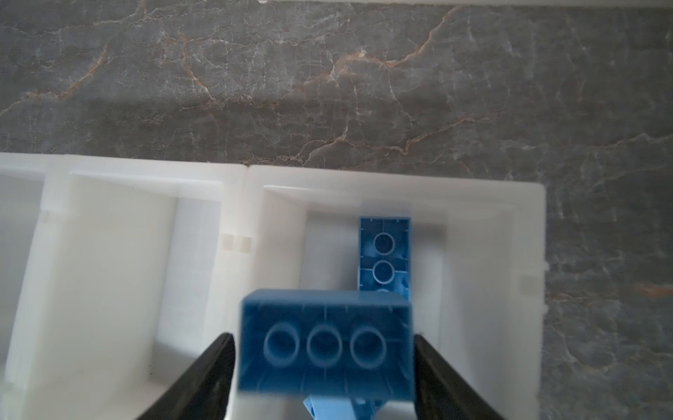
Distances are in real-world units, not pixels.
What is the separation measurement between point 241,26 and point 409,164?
195 millimetres

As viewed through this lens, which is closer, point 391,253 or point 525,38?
point 391,253

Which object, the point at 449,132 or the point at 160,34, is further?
the point at 160,34

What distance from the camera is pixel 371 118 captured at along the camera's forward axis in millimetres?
182

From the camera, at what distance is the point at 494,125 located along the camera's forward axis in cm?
16.2

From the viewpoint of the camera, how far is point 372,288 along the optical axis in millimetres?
145

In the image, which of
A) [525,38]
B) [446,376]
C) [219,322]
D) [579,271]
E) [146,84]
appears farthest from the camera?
[146,84]

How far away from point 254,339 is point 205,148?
0.18 meters

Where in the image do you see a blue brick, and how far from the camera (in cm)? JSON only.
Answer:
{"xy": [324, 337], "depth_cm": 7.3}

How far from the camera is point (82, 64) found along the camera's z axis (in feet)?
0.85

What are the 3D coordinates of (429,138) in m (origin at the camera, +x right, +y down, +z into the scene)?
(0.078, -0.049, 0.171)

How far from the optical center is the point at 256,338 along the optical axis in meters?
0.07

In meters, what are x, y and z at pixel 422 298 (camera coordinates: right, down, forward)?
(0.068, 0.056, 0.160)

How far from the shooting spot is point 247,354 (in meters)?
0.07

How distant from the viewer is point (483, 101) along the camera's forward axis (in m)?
0.17

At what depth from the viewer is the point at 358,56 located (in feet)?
0.62

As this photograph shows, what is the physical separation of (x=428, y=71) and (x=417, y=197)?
0.13 metres

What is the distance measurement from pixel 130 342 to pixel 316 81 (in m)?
0.24
